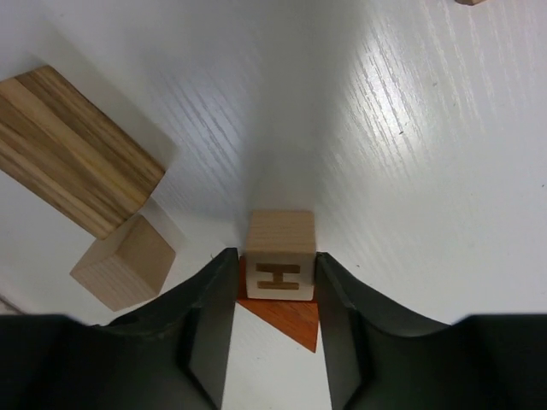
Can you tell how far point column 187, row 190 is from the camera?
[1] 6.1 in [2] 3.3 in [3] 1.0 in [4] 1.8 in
1
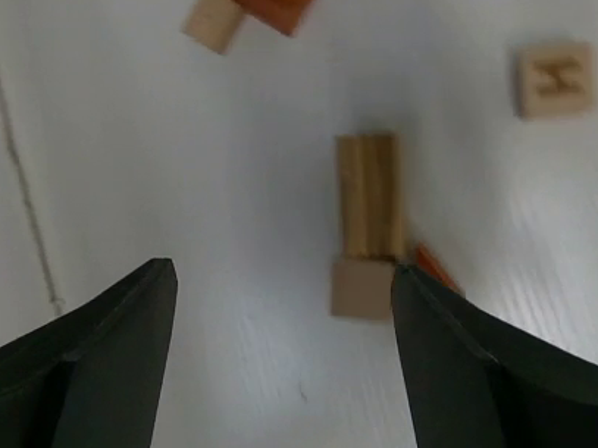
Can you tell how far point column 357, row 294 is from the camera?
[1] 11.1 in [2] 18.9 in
1
